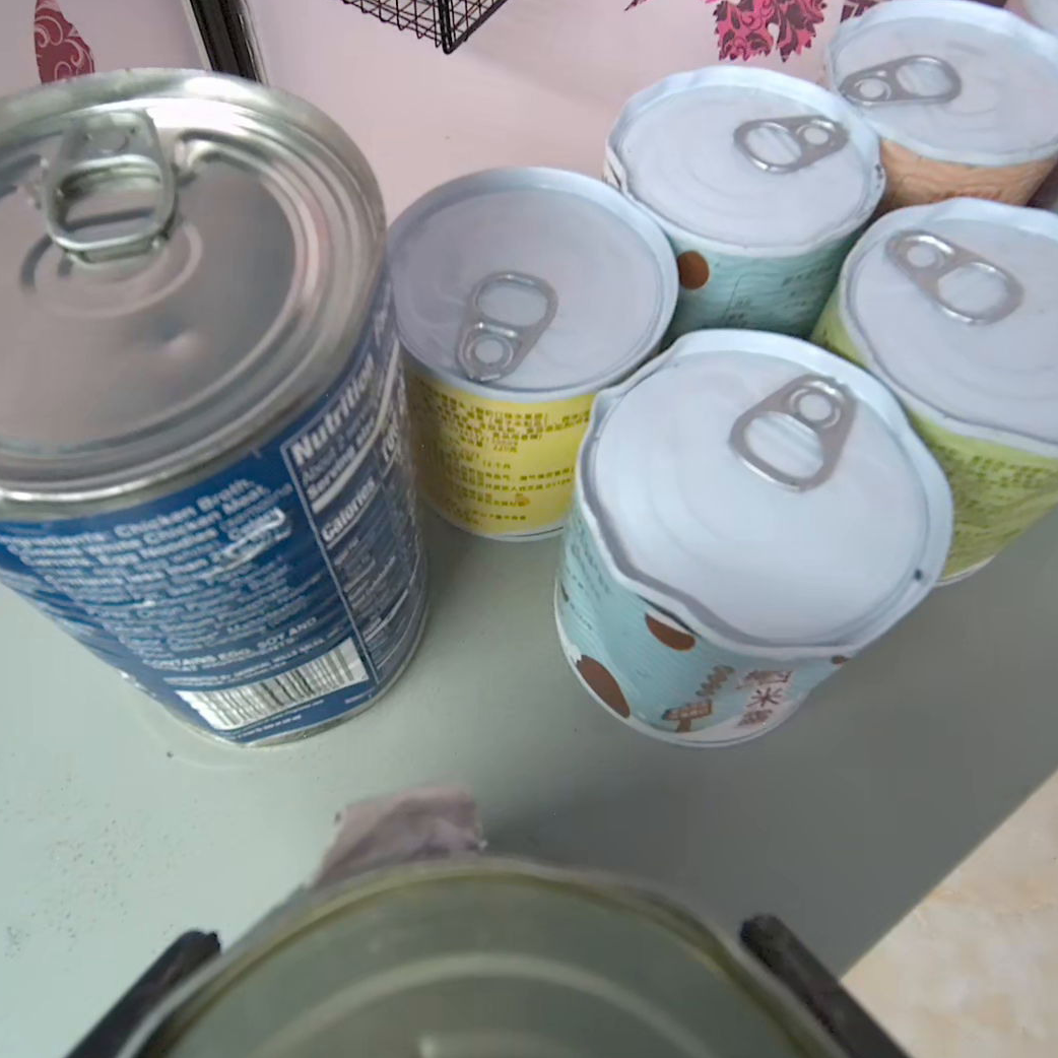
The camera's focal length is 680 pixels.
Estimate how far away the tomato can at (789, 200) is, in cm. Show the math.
Physical size ≈ 6.4 cm
Endpoints: (637, 203), (880, 199)
Size in pixels = √((880 − 637)² + (203 − 199)²) = 243 px
Distance from the camera = focal length × physical size / size in pixels = 680 × 6.4 / 243 = 17.9 cm
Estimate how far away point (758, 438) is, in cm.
14.7
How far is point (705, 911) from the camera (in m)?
0.161
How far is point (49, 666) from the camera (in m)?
0.192
